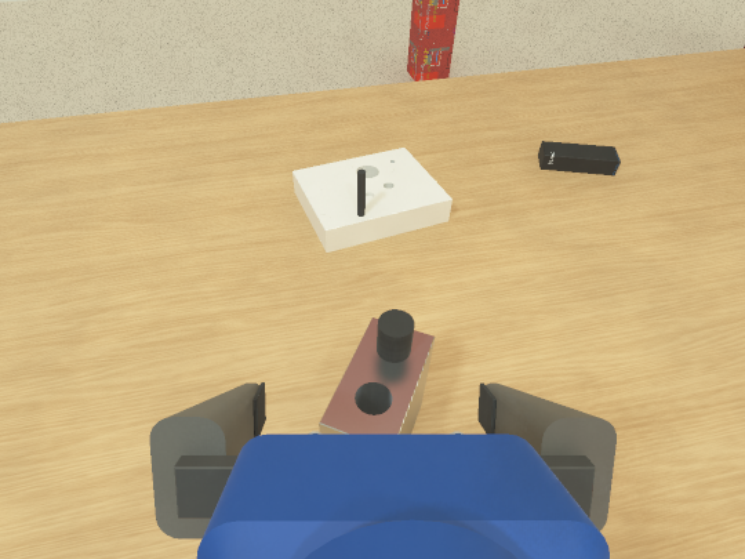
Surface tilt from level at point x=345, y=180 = 0 degrees
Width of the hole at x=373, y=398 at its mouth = 19 millimeters
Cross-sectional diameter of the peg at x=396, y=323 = 19 millimeters
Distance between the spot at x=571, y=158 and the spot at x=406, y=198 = 198 millimeters
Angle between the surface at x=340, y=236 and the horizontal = 90 degrees
